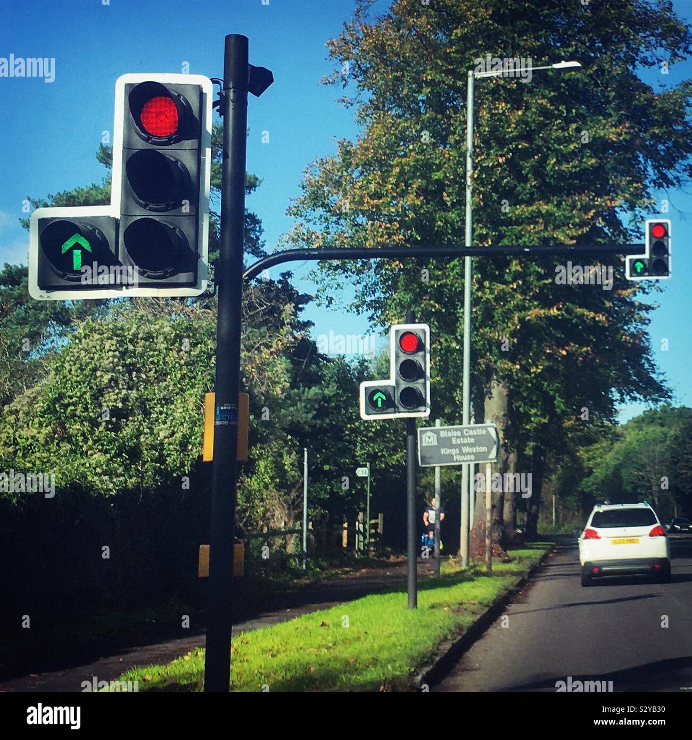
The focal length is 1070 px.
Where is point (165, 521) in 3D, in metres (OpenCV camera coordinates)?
(-3.08, 2.59, 18.34)

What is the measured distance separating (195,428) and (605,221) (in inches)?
637

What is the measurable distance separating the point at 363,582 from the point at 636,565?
19.9 feet

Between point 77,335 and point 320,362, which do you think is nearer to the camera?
point 77,335

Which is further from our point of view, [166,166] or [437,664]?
[437,664]

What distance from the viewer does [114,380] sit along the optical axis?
19578 mm

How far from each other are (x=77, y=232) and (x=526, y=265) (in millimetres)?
23109

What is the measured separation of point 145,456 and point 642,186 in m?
17.3

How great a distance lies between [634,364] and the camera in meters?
37.2

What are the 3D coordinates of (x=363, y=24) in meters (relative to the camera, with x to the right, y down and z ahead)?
(0.55, -10.62, 33.06)

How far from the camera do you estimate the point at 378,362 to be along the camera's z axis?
56.4 m

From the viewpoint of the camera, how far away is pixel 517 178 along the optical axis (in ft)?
98.6

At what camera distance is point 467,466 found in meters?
26.7

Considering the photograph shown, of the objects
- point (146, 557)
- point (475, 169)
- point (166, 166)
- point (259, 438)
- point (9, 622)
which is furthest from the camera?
point (475, 169)

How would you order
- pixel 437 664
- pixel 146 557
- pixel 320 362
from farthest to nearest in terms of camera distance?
pixel 320 362, pixel 146 557, pixel 437 664

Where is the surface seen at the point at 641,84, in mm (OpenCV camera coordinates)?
(8373, -8086, 30484)

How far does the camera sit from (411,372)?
540 inches

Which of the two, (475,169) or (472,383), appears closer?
(475,169)

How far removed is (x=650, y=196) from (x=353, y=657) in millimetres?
22147

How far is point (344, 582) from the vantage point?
24.8 meters

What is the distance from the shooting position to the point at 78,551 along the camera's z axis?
15.1m

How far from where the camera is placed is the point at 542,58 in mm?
29344
